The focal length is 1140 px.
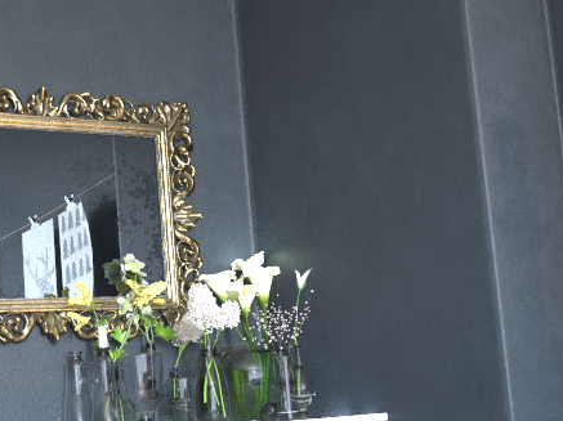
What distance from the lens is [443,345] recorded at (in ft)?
10.0

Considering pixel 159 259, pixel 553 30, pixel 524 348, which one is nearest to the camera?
pixel 524 348

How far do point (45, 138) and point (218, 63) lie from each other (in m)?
0.72

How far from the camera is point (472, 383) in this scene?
2954 millimetres

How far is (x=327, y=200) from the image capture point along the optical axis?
350 centimetres

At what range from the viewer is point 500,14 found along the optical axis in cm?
309

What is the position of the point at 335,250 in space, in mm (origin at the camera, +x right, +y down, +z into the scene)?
(162, 121, 3459)

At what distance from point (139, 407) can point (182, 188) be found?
2.59 feet

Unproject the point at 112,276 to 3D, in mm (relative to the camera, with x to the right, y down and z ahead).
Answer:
(-521, 203, 3501)

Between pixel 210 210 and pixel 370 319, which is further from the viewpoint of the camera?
pixel 210 210

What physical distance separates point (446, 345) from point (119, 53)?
4.76 feet

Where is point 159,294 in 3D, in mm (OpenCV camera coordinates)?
(-386, 264, 3577)

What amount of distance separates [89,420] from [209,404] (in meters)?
0.36

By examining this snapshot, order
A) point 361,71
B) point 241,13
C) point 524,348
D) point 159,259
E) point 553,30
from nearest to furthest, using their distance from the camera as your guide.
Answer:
point 524,348 < point 553,30 < point 361,71 < point 159,259 < point 241,13

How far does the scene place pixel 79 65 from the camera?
3.60 metres

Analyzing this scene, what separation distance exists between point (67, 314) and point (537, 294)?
133cm

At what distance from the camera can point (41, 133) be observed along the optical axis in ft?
11.4

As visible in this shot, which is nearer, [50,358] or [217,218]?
[50,358]

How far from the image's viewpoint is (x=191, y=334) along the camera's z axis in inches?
137

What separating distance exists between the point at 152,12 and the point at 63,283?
985mm

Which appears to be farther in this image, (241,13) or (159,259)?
(241,13)

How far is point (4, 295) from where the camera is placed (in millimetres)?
3293

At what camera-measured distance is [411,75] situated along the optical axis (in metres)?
3.19
